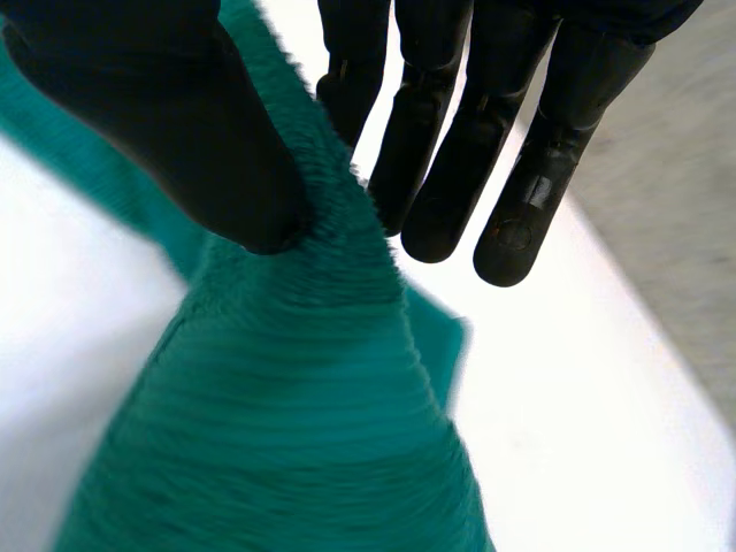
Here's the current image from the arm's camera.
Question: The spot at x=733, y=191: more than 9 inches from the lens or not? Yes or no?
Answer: yes

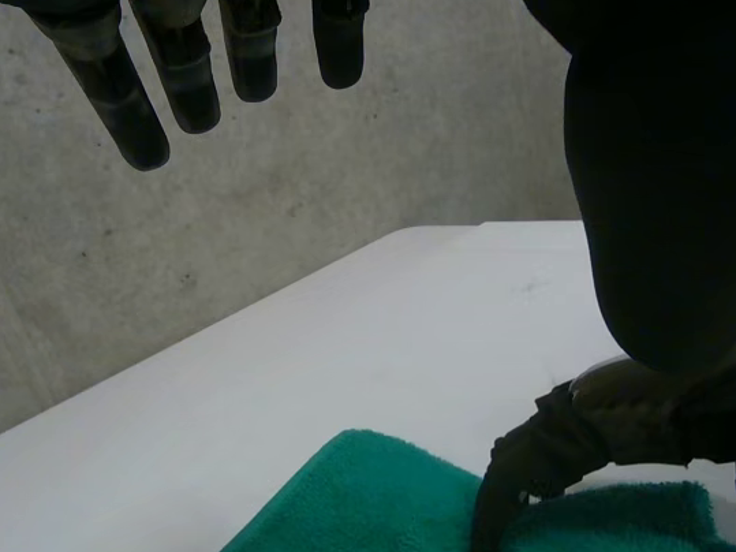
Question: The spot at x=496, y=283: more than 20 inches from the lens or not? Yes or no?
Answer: yes

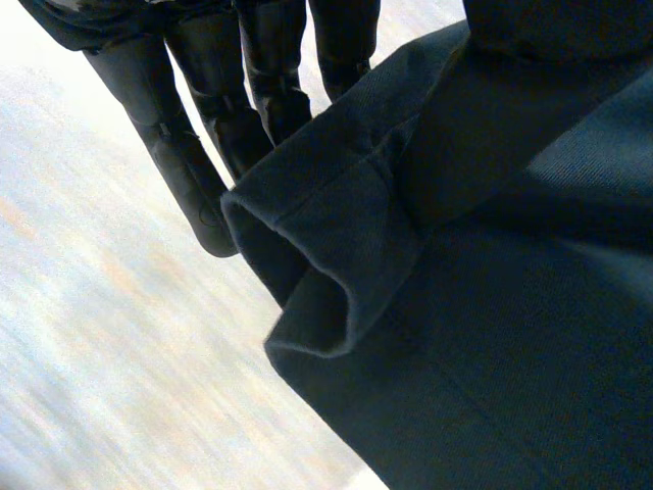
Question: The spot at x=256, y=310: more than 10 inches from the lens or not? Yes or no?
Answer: yes

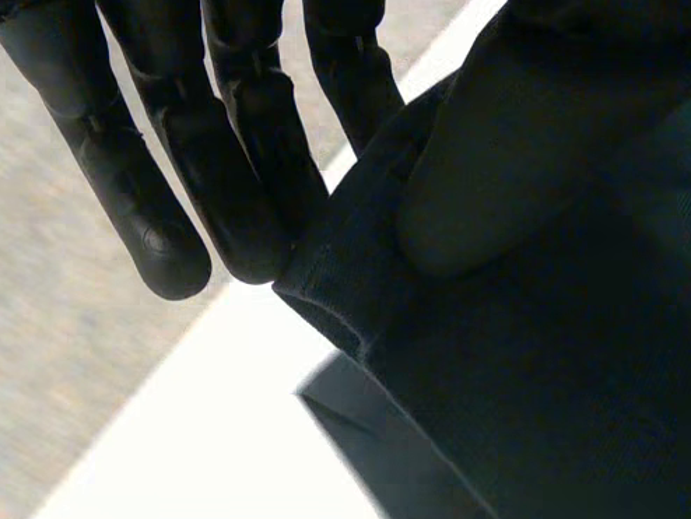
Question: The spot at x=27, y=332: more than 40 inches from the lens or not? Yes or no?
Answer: no

